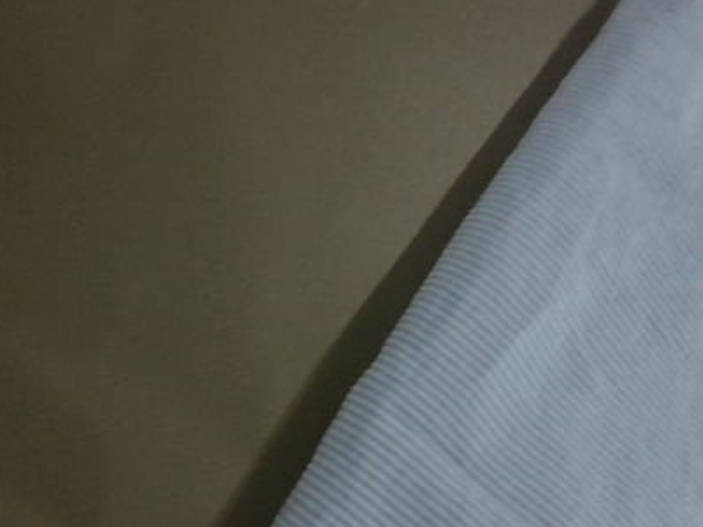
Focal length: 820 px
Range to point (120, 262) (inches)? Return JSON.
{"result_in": 7.3}
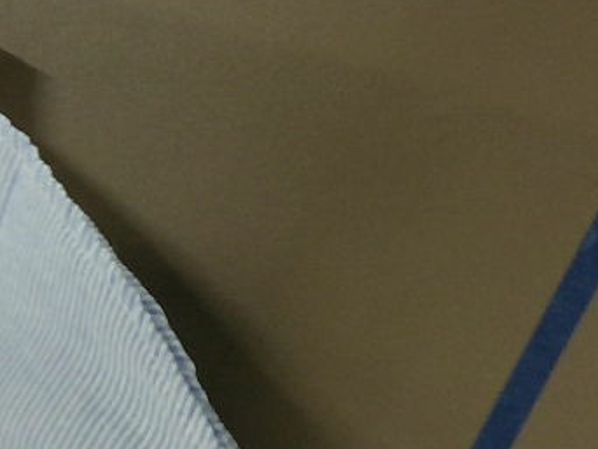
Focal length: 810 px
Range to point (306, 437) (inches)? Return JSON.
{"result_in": 9.9}
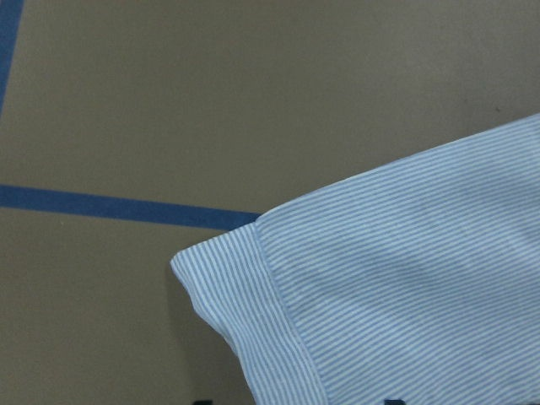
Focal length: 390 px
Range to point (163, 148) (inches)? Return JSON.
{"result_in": 7.1}
